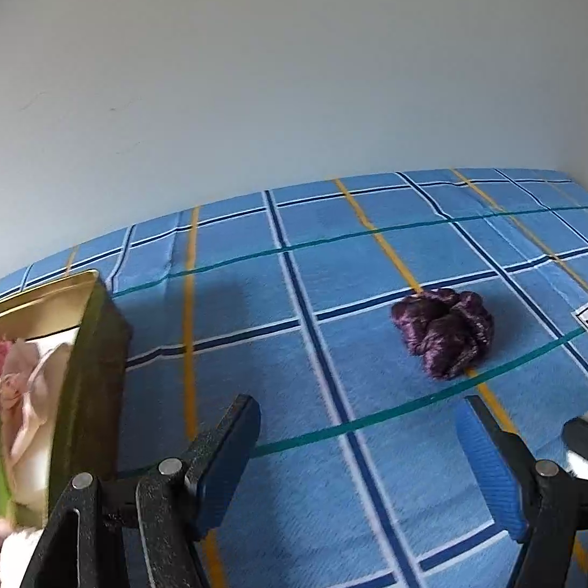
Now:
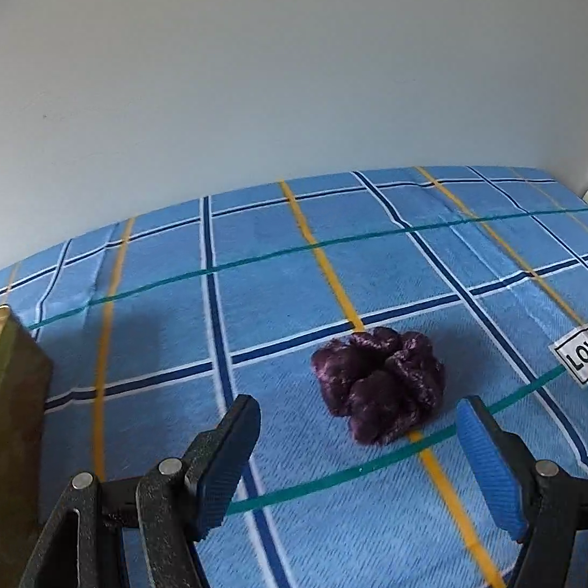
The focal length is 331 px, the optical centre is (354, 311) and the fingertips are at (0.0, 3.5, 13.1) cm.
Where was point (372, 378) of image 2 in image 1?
[444, 319]
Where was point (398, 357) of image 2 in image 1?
[460, 305]
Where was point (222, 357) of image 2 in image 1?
[307, 316]
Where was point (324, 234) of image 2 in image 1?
[380, 223]
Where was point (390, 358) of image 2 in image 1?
[454, 307]
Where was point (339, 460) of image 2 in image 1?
[415, 391]
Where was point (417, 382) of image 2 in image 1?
[477, 323]
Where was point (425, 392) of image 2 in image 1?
[482, 332]
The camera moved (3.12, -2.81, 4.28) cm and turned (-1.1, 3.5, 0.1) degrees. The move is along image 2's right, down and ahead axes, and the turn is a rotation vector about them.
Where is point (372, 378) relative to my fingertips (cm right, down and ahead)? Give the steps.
In image 1: (444, 319)
Lens distortion: small
Corrected for the turn = (444, 319) rotated by (1.1, -3.5, -0.1) degrees = (423, 312)
Shift in y = 312 - 378 = -66 px
Pixels from centre = 312 - 311 = 1 px
Depth = (focal length * move down - pixels from centre * move ahead) / shift = (331 * (-2.81) - 1 * 4.28) / (-66) = (-930.11 - 4.28) / (-66) = -934.39 / (-66) = 14.2 cm
Right of the camera = (x - centre x) * depth / focal length = (372 - 354) * 14.2 / 331 = 0.8 cm
Down from the camera = (y - centre y) * depth / focal length = (378 - 311) * 14.2 / 331 = 2.9 cm
Offset = (right, down, depth) - fingertips = (0.8, 2.9, 14.2) - (0.0, 3.5, 13.1) = (0.8, -0.6, 1.1) cm
If I closed now, would that point be between the fingertips? maybe
